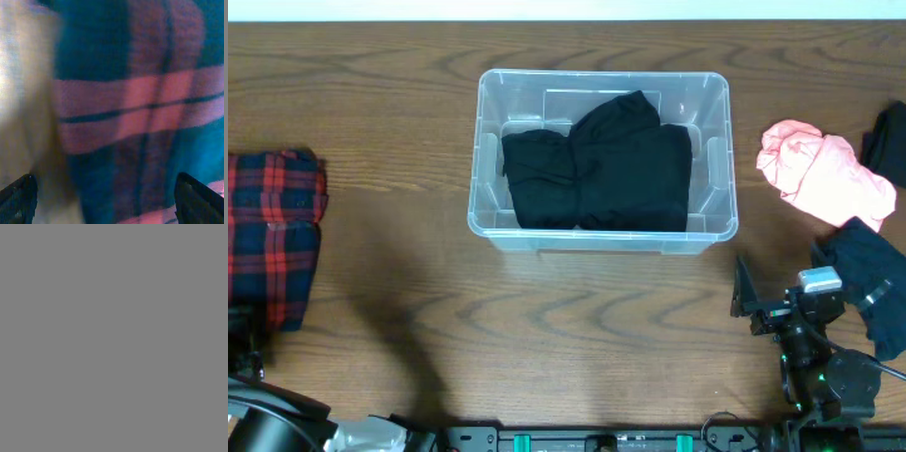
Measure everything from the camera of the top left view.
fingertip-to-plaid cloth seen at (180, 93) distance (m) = 0.055
